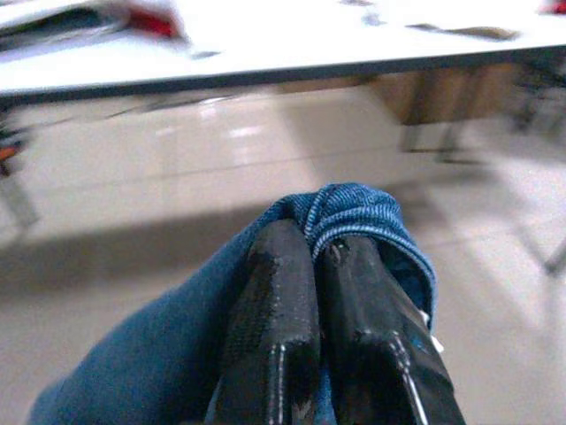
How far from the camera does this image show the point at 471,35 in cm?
48.2

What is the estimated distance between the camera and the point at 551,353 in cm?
88.9

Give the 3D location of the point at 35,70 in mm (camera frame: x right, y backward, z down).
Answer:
(-257, -366, -144)

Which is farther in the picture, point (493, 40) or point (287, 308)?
point (493, 40)

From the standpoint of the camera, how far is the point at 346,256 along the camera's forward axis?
7.3 cm

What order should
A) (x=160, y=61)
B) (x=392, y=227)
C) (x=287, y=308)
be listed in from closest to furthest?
1. (x=287, y=308)
2. (x=392, y=227)
3. (x=160, y=61)

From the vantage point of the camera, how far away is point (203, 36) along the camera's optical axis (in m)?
0.408

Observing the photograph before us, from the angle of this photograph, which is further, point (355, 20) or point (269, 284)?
point (355, 20)

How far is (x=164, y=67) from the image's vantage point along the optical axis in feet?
1.234

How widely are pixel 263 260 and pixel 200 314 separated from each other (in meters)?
0.034

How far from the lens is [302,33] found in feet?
1.510

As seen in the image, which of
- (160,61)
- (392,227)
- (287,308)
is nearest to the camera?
(287,308)

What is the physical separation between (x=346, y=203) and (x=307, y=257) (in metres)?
0.023

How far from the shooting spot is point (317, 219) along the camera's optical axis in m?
0.087

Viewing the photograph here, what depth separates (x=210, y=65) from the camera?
38.0 centimetres

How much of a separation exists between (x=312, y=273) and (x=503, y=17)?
0.585 meters

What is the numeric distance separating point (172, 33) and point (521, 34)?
450 millimetres

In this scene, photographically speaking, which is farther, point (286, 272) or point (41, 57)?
point (41, 57)

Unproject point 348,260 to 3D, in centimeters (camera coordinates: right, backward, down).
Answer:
(1.2, -7.1, 1.0)

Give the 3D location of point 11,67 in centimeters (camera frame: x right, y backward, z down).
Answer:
(-28.2, -36.6, -14.7)

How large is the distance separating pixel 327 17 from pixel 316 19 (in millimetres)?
23

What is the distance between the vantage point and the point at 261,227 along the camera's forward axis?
0.090 meters
